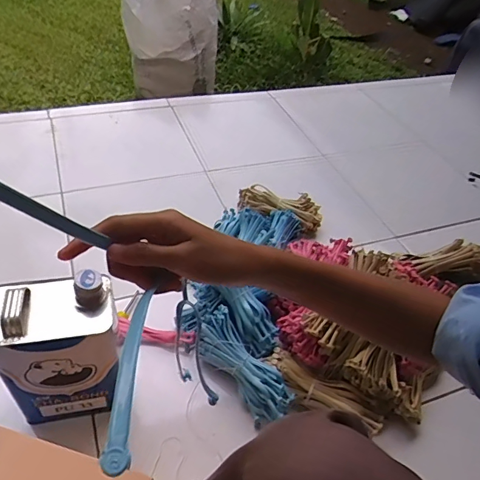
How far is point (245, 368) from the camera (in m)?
0.75
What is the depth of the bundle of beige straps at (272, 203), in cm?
112.8
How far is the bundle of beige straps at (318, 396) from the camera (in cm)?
76.9
